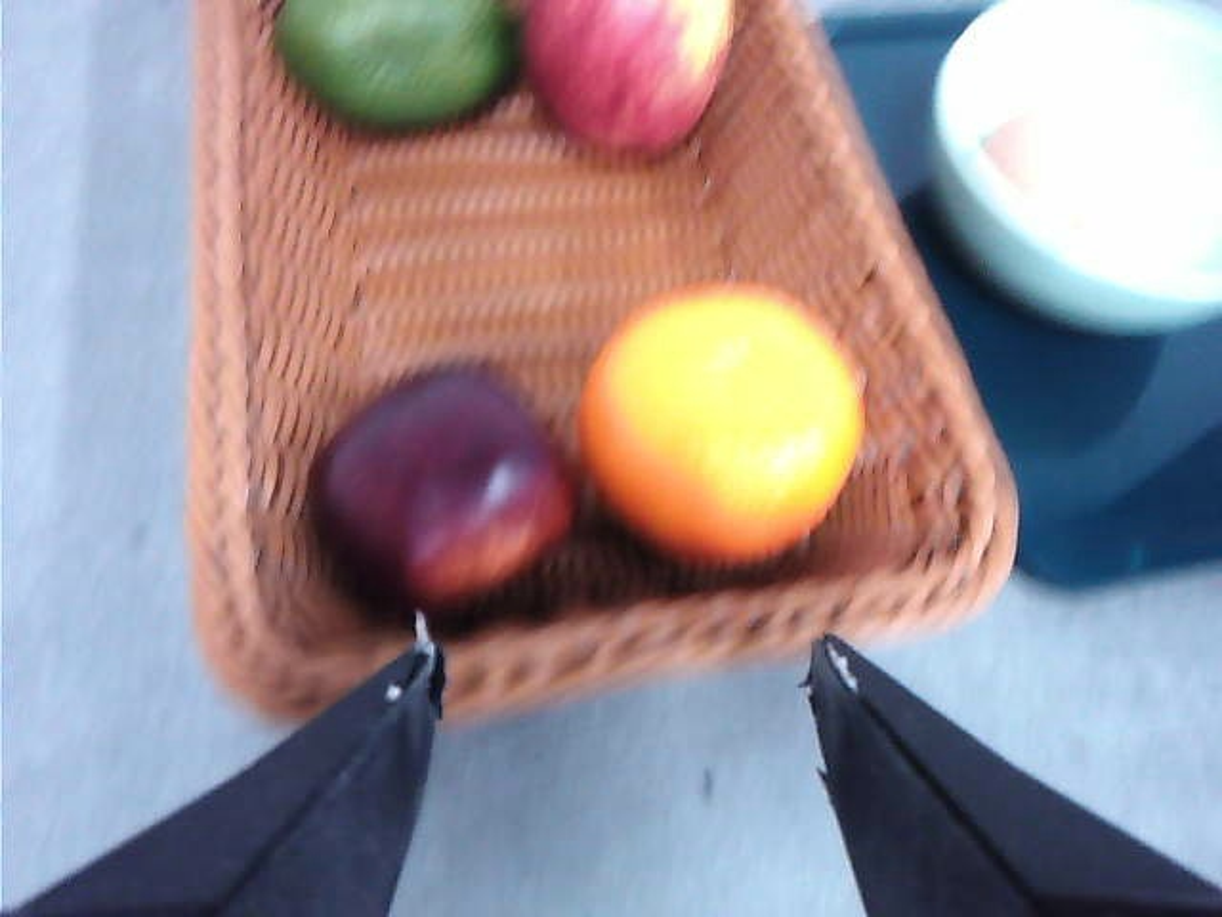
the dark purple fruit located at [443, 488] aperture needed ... 2.2 inches
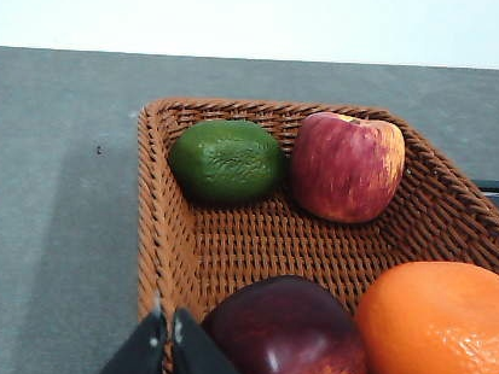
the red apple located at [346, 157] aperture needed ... 2.7 inches
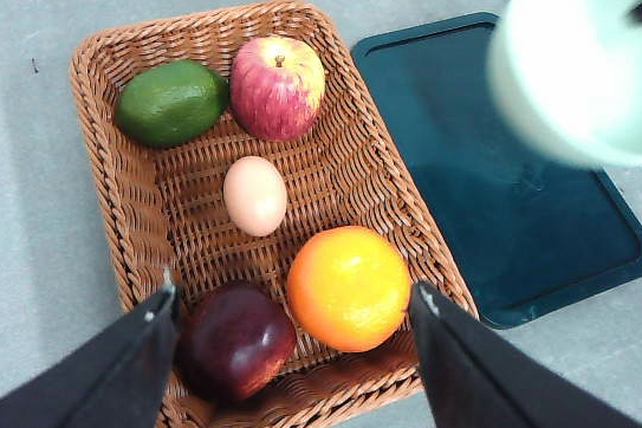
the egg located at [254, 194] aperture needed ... 1.7 inches
